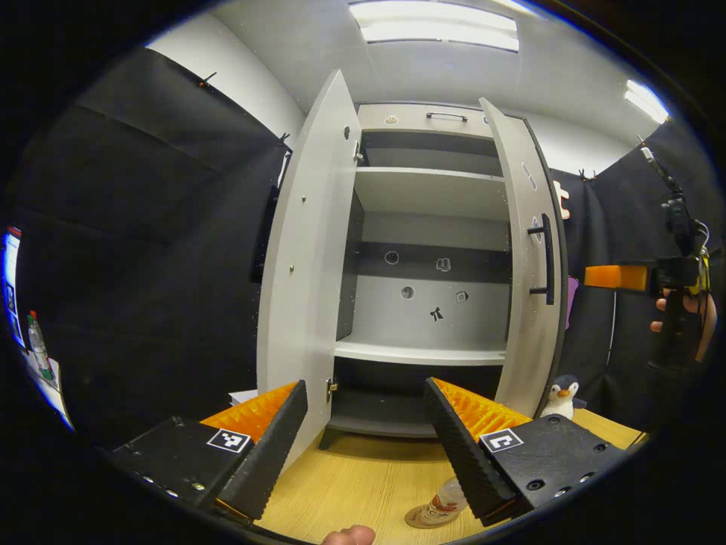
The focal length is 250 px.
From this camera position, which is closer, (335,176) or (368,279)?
(335,176)

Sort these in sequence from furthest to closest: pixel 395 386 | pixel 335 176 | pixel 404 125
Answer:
pixel 395 386
pixel 404 125
pixel 335 176

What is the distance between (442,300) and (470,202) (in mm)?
333

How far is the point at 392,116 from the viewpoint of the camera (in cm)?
52.6

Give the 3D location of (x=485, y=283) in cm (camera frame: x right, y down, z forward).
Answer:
(37.5, 3.7, 68.4)

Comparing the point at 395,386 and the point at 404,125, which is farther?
the point at 395,386

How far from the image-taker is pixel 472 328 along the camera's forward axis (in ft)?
2.233

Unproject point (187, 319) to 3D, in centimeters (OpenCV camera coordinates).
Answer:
(-63.1, 18.3, 69.7)

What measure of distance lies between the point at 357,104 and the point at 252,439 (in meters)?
0.794

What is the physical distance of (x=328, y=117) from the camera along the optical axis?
294mm

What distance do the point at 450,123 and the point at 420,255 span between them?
45.2 cm

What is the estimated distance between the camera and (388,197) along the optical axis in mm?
636

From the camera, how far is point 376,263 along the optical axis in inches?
28.83

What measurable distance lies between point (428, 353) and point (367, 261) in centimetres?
37.0

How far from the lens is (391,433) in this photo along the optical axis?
42.4 cm

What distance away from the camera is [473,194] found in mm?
550

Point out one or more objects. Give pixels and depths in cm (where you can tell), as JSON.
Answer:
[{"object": "round coaster", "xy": [420, 519]}, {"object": "grey cabinet", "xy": [425, 193], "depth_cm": 58.5}, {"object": "penguin plush", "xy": [565, 397]}, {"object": "wooden table", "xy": [368, 477]}, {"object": "small clear bottle", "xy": [448, 495]}]

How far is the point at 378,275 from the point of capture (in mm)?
728
